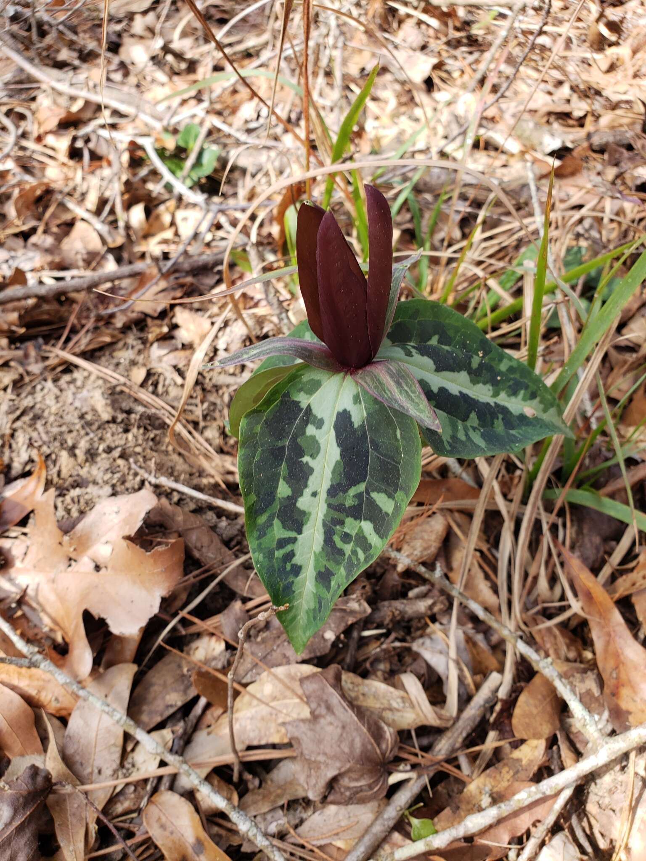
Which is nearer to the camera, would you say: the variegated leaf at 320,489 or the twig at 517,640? variegated leaf
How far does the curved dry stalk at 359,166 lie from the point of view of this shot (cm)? 24.4
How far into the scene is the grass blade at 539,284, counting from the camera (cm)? 25.9
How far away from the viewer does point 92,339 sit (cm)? 36.2
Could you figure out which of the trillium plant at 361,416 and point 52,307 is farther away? point 52,307
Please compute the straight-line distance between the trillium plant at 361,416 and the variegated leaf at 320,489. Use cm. 2.7
